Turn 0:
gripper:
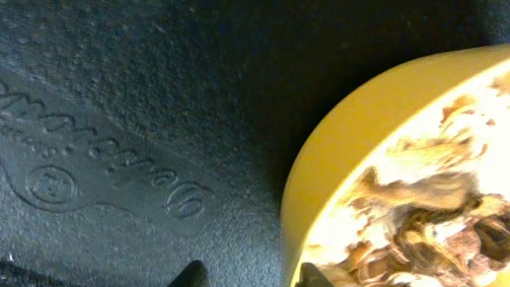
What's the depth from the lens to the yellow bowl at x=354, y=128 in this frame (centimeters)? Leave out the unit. 8.5
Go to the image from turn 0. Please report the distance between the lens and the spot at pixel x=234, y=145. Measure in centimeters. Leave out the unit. 11.0
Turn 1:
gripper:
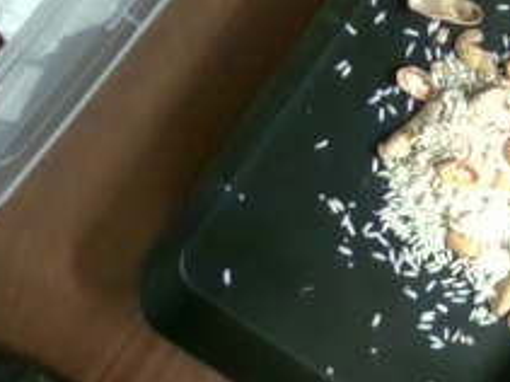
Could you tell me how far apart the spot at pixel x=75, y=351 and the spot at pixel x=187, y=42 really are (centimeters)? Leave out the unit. 14.8
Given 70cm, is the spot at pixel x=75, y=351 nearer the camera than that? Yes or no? yes
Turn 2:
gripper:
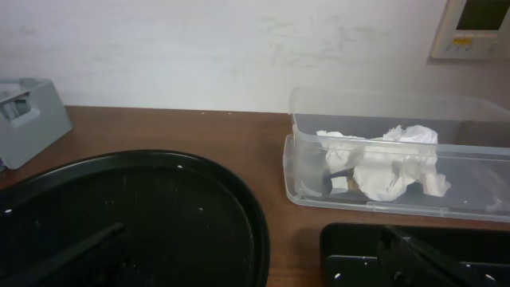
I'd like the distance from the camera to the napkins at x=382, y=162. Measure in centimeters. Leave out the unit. 30.5
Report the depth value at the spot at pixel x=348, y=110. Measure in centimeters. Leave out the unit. 46.3
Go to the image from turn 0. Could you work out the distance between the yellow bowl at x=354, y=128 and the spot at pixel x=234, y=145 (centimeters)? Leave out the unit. 4.1
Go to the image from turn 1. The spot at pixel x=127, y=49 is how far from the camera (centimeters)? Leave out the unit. 36.1
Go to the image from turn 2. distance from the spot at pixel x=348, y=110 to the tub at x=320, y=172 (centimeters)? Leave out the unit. 19.0
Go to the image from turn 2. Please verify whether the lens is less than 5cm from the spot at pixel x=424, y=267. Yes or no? no
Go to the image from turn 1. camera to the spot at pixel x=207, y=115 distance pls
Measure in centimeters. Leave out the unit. 36.3
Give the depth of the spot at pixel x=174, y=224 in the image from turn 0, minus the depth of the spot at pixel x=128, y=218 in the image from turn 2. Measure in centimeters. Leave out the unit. -20.6
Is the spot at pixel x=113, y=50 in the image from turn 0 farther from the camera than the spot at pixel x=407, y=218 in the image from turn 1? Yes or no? no
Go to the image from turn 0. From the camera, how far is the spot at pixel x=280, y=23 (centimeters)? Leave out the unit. 9.8
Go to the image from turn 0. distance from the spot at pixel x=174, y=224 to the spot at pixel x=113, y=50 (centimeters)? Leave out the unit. 6.2
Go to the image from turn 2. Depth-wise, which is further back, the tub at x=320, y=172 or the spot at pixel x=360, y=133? spot at pixel x=360, y=133
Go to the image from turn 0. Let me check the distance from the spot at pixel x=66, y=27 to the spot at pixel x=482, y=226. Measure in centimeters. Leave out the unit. 14.5
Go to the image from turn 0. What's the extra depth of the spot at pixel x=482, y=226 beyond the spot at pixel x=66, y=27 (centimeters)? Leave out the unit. 2.5
